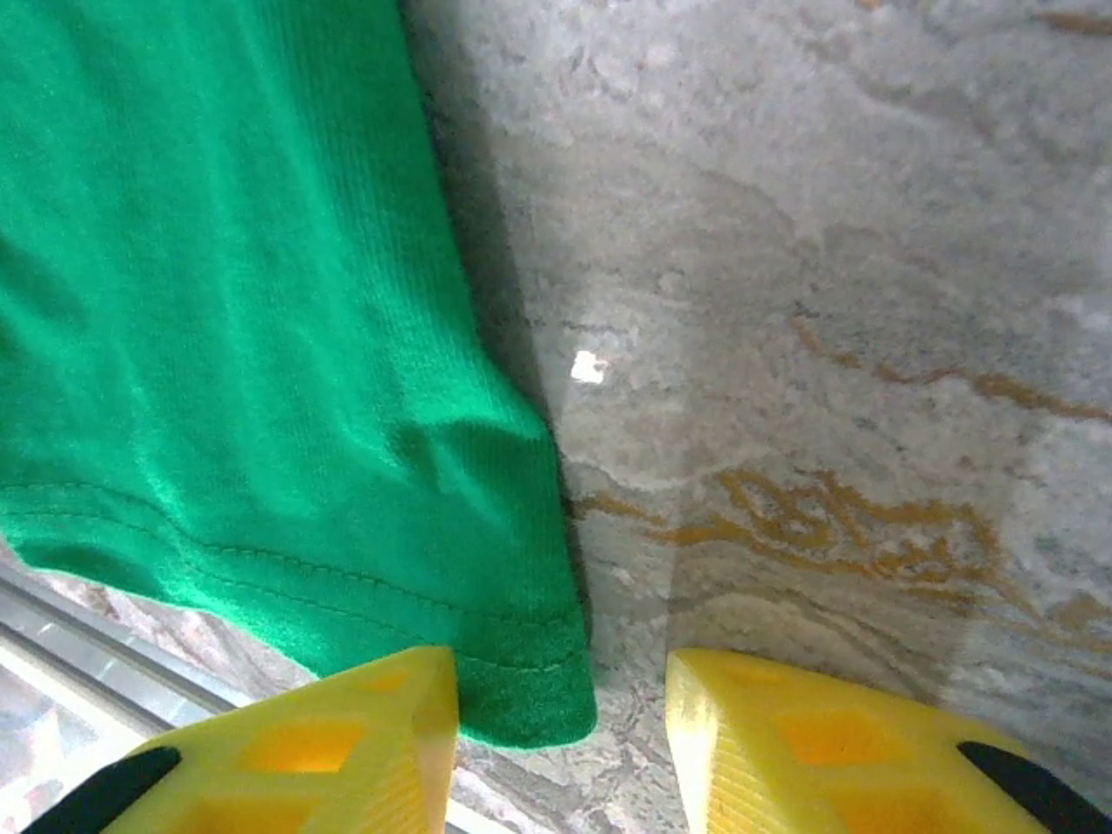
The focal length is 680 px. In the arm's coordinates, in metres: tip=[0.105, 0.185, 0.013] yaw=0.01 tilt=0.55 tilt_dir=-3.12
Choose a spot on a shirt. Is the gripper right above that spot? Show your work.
Shirt: pixel (244, 350)
Going straight down, the gripper lands at: (568, 671)
Error right in the picture ≈ -0.048 m
Error up in the picture ≈ 0.041 m
Picture right, in the arm's axes = (cos(yaw), sin(yaw)) = (cos(0.01), sin(0.01)) = (1.000, 0.010)
Picture up, in the arm's axes = (-sin(yaw), cos(yaw)) = (-0.010, 1.000)
Move = error right * picture right + error up * picture up = -0.048 * (1.000, 0.010) + 0.041 * (-0.010, 1.000) = (-0.048, 0.041) m
New position = tip + move = (0.105, 0.185) + (-0.048, 0.041) = (0.057, 0.226) m
Distance to move = sqrt((-0.048)^2 + 0.041^2) = 0.063 m
Lined up (within 0.02 m)? 0.063 >= 0.02, so no
